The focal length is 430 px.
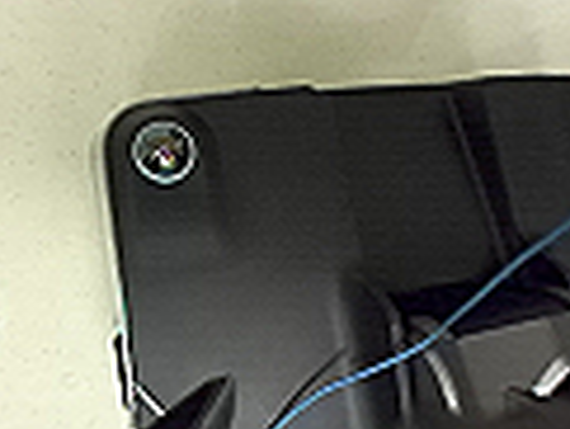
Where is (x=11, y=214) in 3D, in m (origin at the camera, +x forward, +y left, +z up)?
(0.604, 0.382, 0.000)

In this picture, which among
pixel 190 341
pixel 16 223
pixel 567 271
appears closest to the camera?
pixel 190 341

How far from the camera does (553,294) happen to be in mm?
399

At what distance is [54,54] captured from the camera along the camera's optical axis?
625mm

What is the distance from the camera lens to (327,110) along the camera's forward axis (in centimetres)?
42.9

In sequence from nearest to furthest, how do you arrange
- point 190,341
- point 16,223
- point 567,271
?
point 190,341 < point 567,271 < point 16,223

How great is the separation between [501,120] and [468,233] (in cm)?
13.6

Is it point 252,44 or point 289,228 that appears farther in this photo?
point 252,44

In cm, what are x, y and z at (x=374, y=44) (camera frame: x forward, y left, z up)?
(76.9, -16.2, 30.7)

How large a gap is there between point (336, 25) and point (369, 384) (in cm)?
61.0

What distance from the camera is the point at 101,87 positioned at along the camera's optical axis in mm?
638

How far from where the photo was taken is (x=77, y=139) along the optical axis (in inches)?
24.75

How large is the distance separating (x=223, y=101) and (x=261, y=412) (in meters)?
0.28

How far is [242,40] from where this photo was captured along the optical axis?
2.294 ft

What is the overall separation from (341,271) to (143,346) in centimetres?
18.8

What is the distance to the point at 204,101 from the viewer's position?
1.313ft

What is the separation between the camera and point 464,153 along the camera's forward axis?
20.10 inches

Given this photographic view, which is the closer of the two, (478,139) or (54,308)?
(478,139)

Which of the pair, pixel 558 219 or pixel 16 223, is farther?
pixel 16 223

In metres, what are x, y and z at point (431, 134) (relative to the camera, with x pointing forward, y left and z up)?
(0.506, -0.174, 0.096)

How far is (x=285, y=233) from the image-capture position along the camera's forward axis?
402 mm

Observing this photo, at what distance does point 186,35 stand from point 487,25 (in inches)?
23.30

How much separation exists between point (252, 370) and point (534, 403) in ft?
0.73
